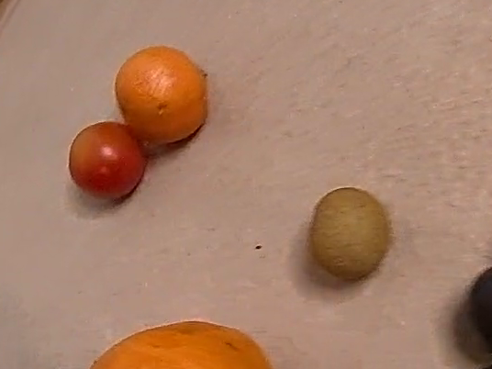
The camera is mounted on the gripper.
Hey, can you tell me if the cherry tomato located at column 109, row 158 is narrower than 4.5 cm? Answer yes or no.
yes
Which way should someone move the cherry tomato located at column 109, row 158 so it appears centred left-to-right in the photo, with the camera unchanged?
right
